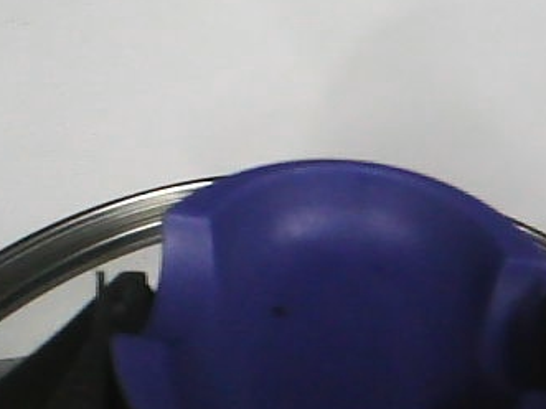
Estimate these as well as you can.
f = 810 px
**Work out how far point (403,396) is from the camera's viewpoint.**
Roughly 0.108 m

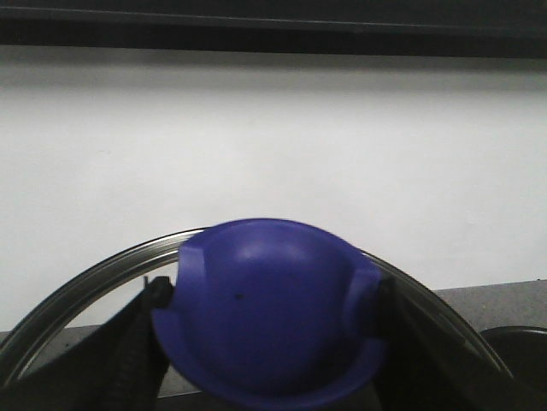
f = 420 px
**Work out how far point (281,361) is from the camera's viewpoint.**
Roughly 0.102 m

